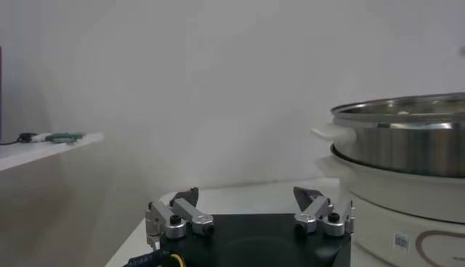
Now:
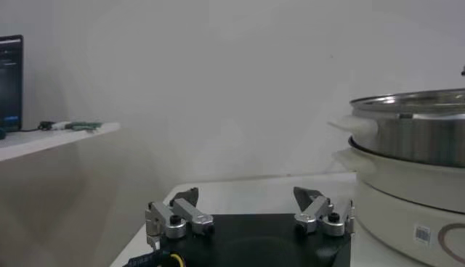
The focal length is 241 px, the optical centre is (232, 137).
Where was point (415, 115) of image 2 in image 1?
[392, 125]
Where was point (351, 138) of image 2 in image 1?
[333, 145]
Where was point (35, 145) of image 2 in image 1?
[9, 161]
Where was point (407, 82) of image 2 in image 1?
[389, 87]
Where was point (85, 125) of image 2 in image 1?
[66, 137]
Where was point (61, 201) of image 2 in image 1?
[44, 213]
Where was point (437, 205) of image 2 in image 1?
[415, 213]
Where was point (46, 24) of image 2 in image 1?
[25, 32]
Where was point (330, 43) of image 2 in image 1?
[314, 49]
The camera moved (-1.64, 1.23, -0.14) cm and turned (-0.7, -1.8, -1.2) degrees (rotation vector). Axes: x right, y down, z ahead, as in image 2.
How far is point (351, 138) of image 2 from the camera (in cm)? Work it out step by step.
In image 1: (333, 145)
Lens distortion: small
With the camera's turn undone = (333, 145) rotated by (0.7, 1.8, 1.2) degrees = (342, 144)
Shift in x = 342 - 351 = -9 px, too small to triangulate
Depth ≈ 43.8 cm
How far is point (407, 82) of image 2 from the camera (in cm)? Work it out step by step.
In image 1: (389, 87)
Lens distortion: small
With the camera's turn undone = (389, 87) rotated by (0.7, 1.8, 1.2) degrees = (402, 86)
Shift in x = 402 - 407 = -5 px, too small to triangulate
Depth ≈ 62.8 cm
